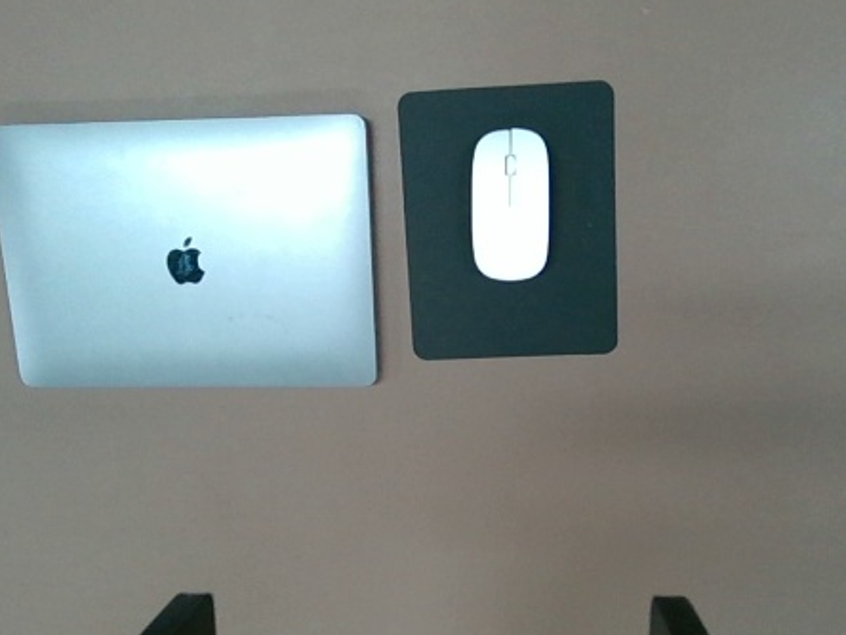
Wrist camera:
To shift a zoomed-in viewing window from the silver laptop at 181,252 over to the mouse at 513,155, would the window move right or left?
right

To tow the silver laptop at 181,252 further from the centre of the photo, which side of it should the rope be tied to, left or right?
left

